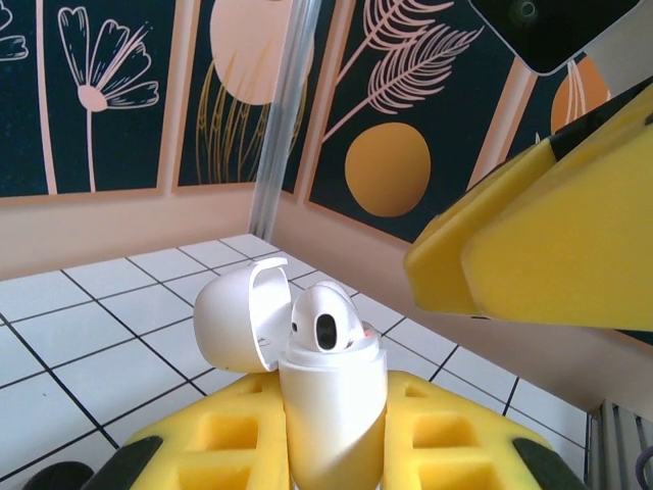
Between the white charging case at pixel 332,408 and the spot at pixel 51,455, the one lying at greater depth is the spot at pixel 51,455.
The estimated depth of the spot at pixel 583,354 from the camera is 64 cm.
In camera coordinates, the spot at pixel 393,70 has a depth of 73 cm.
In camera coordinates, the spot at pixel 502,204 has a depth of 11 cm.
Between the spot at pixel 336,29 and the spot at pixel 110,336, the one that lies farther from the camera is the spot at pixel 336,29.
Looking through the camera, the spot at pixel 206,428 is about 7 cm away.
